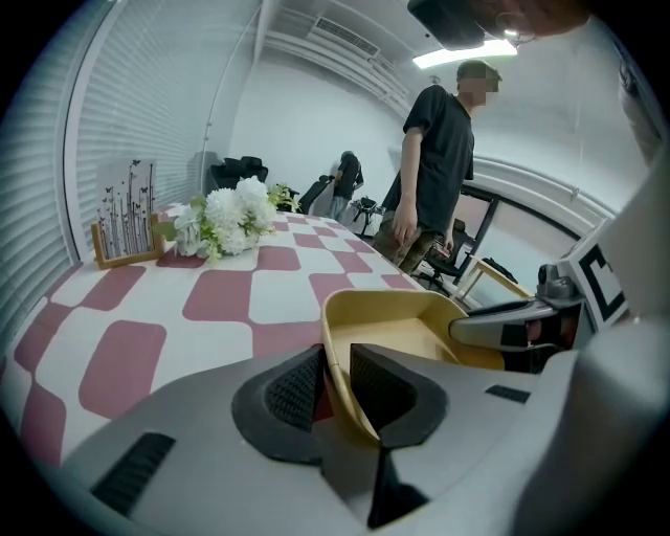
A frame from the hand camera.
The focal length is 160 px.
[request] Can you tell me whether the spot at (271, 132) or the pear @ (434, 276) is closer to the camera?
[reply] I don't see the pear anywhere in the frame.
